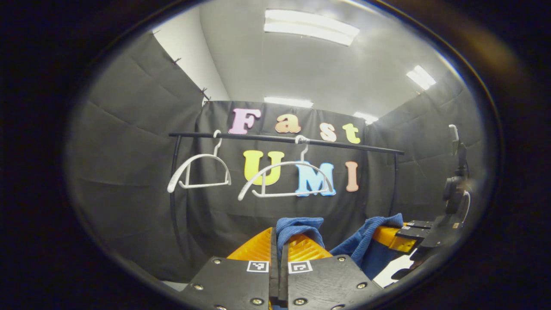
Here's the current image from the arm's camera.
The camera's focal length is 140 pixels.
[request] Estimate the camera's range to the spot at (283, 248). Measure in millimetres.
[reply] 93 millimetres
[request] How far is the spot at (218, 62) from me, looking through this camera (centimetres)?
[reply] 187.3 centimetres
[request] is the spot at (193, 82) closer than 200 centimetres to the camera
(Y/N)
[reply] Y
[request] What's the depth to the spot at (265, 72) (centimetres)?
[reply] 218.9 centimetres
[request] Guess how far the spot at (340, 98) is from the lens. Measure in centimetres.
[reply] 242.6 centimetres
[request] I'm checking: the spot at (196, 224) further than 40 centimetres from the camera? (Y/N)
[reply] Y
